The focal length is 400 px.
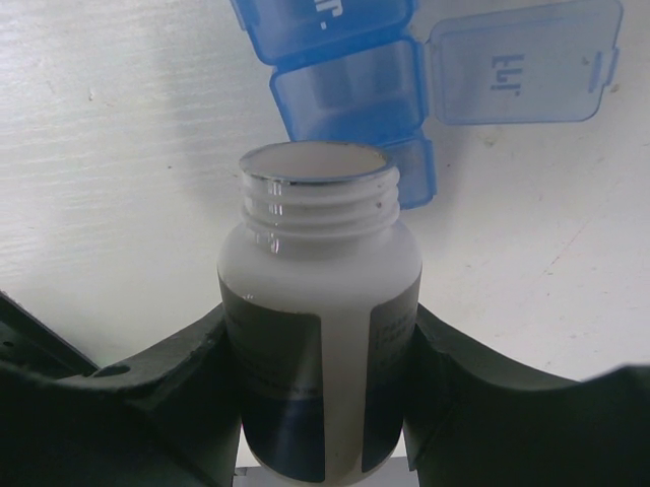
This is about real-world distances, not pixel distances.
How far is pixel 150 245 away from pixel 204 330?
87 millimetres

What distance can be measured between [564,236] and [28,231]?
232 millimetres

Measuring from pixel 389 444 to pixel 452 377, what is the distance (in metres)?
0.049

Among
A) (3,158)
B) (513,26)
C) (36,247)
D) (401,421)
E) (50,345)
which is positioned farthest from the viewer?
(50,345)

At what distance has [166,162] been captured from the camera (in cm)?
14.2

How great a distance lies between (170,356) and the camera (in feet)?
0.281

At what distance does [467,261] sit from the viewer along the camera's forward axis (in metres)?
0.184

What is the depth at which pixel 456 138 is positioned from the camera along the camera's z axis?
137 millimetres

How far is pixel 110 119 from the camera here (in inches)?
5.08

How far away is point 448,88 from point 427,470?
0.095 metres

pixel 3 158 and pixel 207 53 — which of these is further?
pixel 3 158

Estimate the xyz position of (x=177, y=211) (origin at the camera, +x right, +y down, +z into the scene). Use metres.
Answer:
(-0.060, -0.014, 0.160)

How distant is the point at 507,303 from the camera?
211 mm

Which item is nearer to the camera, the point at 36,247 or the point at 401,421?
the point at 401,421

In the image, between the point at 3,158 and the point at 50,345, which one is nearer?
the point at 3,158

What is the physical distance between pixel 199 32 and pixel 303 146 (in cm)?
4.6

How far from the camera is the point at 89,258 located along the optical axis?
180 mm

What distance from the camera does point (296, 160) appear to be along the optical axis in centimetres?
9.3

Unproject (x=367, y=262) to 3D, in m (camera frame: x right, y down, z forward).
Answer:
(0.009, 0.003, 0.087)

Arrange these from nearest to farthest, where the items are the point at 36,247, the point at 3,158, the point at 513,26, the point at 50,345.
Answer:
the point at 513,26, the point at 3,158, the point at 36,247, the point at 50,345

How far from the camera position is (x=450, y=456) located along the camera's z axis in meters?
0.079

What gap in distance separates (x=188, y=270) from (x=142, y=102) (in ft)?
0.277

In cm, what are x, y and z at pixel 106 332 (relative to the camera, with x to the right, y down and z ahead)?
(-12.8, 5.0, 22.8)
